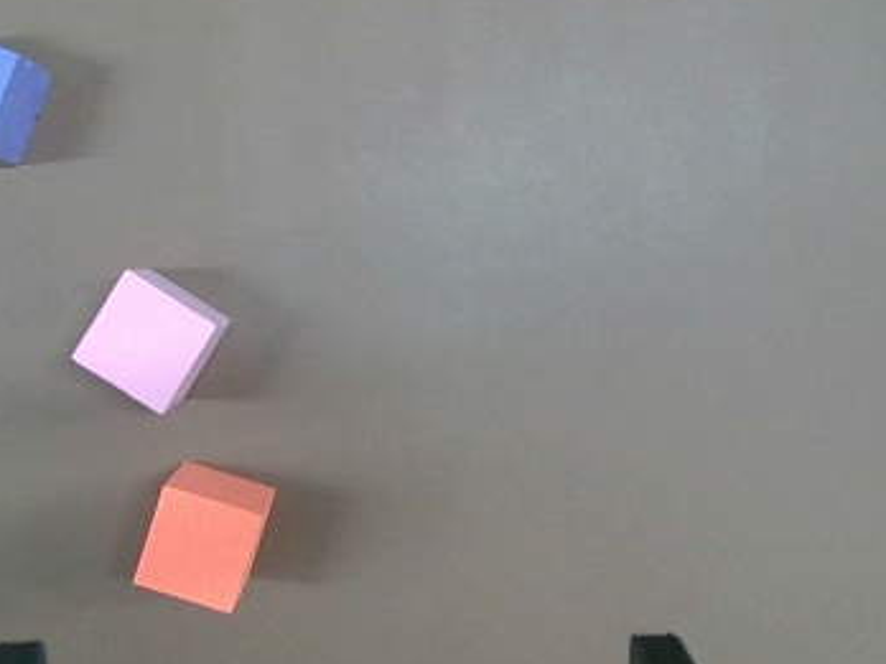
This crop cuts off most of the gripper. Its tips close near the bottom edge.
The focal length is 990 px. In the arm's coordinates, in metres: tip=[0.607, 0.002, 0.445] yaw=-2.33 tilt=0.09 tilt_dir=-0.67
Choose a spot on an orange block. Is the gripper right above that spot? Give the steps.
Orange block: at (202, 548)
Going straight down, the gripper lands at: (390, 371)
Gap right in the image ≈ -0.106 m
Gap up in the image ≈ -0.093 m
Image right, in the arm's axes = (cos(yaw), sin(yaw)) = (cos(-2.33), sin(-2.33)) = (-0.688, -0.725)
Image up, in the arm's axes = (-sin(yaw), cos(yaw)) = (0.725, -0.688)
Move = gap right × image right + gap up × image up = -0.106 × (-0.688, -0.725) + (-0.093) × (0.725, -0.688) = (0.006, 0.141) m
New position = tip + move = (0.607, 0.002) + (0.006, 0.141) = (0.613, 0.143) m
Distance to move = √(0.006² + 0.141²) = 0.141 m
Lined up (within 0.02 m)? 0.141 ≥ 0.02, so no
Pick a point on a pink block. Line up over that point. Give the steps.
Pink block: at (151, 339)
Going straight down, the gripper lands at: (390, 371)
Gap right in the image ≈ -0.132 m
Gap up in the image ≈ 0.025 m
Image right, in the arm's axes = (cos(yaw), sin(yaw)) = (cos(-2.33), sin(-2.33)) = (-0.688, -0.725)
Image up, in the arm's axes = (-sin(yaw), cos(yaw)) = (0.725, -0.688)
Move = gap right × image right + gap up × image up = -0.132 × (-0.688, -0.725) + 0.025 × (0.725, -0.688) = (0.109, 0.079) m
New position = tip + move = (0.607, 0.002) + (0.109, 0.079) = (0.716, 0.081) m
Distance to move = √(0.109² + 0.079²) = 0.135 m
Lined up to begin with (within 0.02 m)? 0.135 ≥ 0.02, so no
